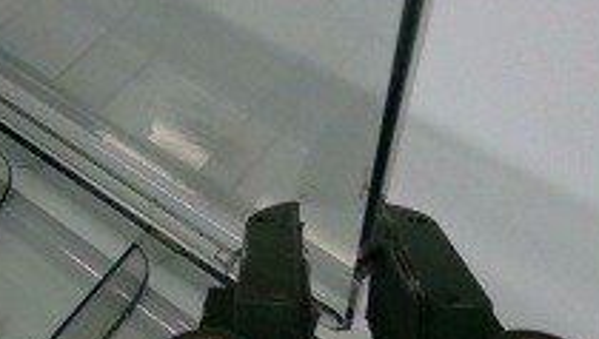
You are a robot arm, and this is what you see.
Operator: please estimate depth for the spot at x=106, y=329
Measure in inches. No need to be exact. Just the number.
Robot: 7
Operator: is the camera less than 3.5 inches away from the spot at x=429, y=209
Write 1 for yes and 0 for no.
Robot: 0
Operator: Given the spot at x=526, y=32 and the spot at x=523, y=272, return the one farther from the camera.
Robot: spot at x=526, y=32
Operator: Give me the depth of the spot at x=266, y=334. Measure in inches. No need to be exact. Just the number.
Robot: 3
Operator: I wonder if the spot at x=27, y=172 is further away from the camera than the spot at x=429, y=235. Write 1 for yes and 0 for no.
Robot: 1
